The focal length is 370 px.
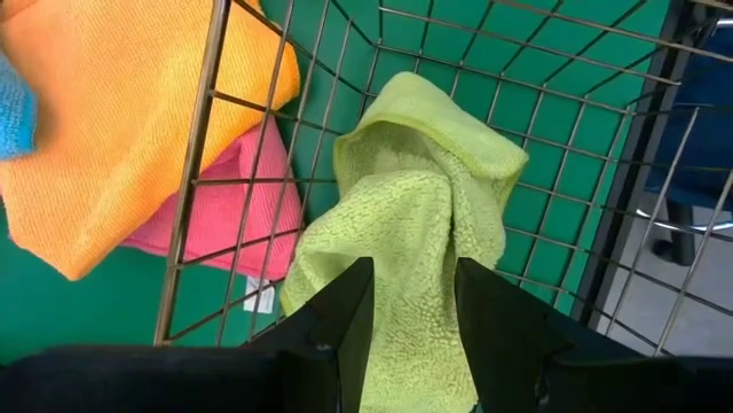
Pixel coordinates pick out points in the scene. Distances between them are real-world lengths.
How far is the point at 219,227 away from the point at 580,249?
22.8 cm

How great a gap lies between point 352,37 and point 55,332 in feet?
0.99

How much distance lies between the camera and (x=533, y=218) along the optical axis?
23.4 cm

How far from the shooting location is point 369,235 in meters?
0.15

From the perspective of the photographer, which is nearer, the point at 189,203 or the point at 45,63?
the point at 189,203

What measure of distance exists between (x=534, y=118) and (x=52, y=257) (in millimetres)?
283

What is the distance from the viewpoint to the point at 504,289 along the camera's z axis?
0.08m

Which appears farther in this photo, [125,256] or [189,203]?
[125,256]

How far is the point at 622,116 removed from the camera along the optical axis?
22.1 cm

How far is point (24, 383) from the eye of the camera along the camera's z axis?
0.120 feet

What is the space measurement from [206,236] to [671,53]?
0.30m

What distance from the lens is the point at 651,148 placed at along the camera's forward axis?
22.2 centimetres

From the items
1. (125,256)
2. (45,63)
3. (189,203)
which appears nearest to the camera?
(189,203)

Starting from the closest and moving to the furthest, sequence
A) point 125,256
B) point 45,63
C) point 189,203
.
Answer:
point 189,203
point 45,63
point 125,256

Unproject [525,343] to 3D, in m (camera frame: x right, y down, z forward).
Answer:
(0.027, 0.023, 0.063)

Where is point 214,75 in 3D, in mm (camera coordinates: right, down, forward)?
(-45, -39, 107)

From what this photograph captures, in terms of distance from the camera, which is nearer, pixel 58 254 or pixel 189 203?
pixel 189 203

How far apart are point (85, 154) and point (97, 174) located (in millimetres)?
13

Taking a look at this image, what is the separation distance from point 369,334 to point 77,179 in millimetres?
195

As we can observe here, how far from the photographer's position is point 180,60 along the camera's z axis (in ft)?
0.62

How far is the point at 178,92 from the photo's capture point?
0.19m

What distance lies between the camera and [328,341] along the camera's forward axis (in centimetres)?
6.0

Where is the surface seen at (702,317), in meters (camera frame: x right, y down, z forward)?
(0.898, 0.288, 0.990)
